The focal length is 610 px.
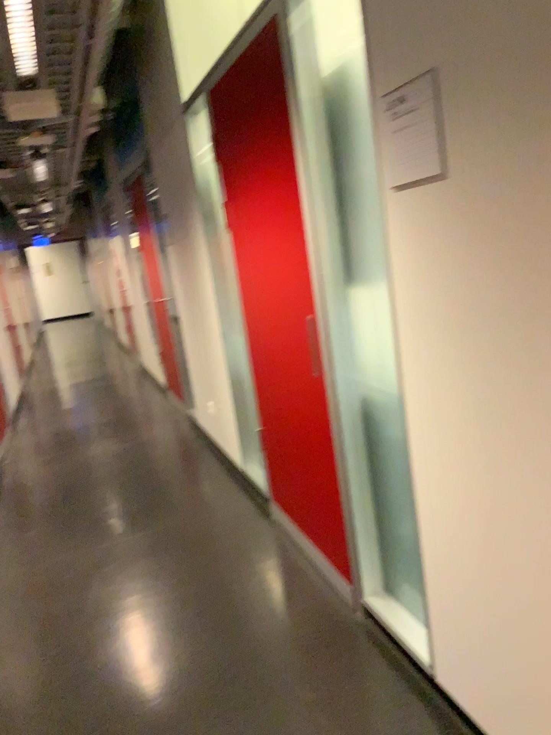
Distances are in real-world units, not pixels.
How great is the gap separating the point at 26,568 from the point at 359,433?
191 centimetres

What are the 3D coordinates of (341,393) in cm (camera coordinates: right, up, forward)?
(23, -12, 211)

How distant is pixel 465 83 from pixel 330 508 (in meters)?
1.73

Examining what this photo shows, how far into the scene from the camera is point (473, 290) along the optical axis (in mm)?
1274

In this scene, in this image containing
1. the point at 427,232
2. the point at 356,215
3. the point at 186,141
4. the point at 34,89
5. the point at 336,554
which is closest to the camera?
the point at 427,232

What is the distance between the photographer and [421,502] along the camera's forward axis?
1694 mm

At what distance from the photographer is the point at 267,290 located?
2686 millimetres

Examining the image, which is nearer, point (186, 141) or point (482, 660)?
point (482, 660)

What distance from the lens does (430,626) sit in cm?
179

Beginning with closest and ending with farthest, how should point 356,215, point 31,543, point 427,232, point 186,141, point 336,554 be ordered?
point 427,232
point 356,215
point 336,554
point 31,543
point 186,141

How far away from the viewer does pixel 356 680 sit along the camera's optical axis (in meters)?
1.95

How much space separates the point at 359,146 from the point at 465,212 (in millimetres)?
726

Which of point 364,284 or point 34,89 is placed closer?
point 364,284

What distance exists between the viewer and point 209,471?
4.00 m

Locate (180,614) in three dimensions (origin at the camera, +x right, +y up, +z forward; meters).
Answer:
(-0.37, -1.02, 2.44)

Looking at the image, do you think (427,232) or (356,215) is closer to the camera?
(427,232)

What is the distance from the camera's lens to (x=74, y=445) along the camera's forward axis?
16.1ft

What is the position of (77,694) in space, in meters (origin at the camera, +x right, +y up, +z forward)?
(-0.67, -1.13, 2.06)

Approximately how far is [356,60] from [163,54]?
2096 mm

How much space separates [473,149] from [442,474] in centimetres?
80

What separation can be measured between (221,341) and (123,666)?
2053 millimetres

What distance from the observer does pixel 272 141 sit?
2.27 metres

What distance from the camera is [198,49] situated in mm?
3369
